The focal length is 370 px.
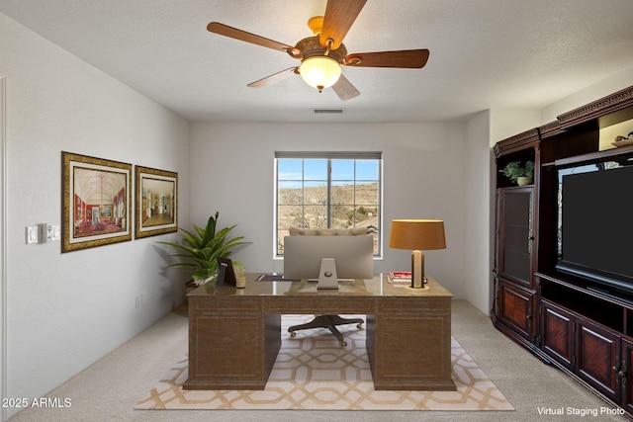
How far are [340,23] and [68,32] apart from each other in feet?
6.35

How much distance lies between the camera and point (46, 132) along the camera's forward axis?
261cm

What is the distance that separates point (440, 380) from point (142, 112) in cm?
378

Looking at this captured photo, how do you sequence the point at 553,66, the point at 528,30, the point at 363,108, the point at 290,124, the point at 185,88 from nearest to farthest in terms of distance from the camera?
1. the point at 528,30
2. the point at 553,66
3. the point at 185,88
4. the point at 363,108
5. the point at 290,124

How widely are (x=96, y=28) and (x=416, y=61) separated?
2.08 meters

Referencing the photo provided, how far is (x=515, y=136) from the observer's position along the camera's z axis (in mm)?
3699

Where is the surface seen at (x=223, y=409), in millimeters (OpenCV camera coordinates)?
(-607, 1292, 2391)

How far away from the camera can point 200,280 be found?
439cm

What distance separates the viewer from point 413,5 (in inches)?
84.0

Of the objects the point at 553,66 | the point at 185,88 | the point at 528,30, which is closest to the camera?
the point at 528,30

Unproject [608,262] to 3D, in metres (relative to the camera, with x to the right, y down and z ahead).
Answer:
(2.06, 0.36, 2.60)

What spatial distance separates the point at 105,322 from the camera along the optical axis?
3.29m

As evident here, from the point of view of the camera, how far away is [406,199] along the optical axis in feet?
17.1

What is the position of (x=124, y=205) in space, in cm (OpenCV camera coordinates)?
(-187, -6, 357)

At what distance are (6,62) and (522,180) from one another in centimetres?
429

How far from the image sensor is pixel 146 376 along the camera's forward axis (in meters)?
2.88

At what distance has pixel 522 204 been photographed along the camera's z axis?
3582 mm

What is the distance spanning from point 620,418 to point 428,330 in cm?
122

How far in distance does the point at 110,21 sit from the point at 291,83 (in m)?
1.62

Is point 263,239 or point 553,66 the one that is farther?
point 263,239

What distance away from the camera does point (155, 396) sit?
255 centimetres

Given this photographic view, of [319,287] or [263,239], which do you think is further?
[263,239]

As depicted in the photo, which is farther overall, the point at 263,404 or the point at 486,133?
the point at 486,133
